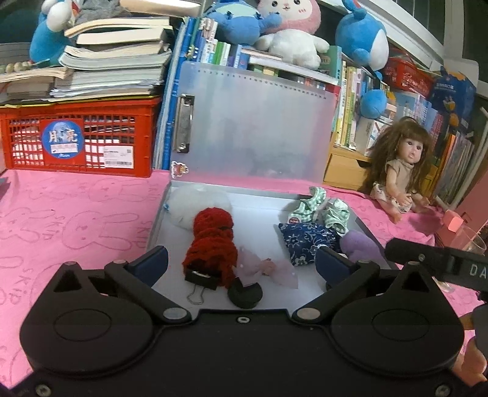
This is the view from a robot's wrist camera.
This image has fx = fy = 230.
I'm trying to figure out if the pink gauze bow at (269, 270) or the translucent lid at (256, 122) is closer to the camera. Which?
the pink gauze bow
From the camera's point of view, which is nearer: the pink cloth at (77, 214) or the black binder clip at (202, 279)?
the black binder clip
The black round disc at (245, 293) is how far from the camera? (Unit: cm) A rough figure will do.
approximately 20cm
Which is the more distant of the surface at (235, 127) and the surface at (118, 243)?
the surface at (235, 127)
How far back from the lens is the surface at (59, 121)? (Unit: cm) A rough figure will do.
approximately 31cm
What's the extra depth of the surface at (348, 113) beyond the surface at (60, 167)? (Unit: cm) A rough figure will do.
approximately 18cm
